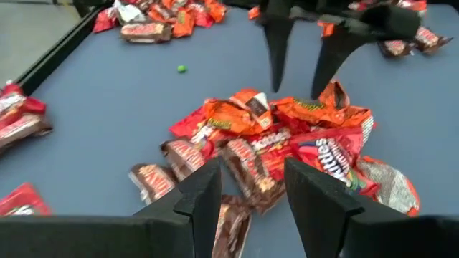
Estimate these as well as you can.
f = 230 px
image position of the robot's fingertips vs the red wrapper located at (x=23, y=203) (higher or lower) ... higher
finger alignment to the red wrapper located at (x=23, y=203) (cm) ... 22.9 left, then 9.9 down
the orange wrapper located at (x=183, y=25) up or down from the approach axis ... up
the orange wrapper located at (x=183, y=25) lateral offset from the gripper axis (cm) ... 10.1 left
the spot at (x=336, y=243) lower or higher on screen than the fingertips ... lower
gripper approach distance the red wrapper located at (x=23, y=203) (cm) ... 10.4
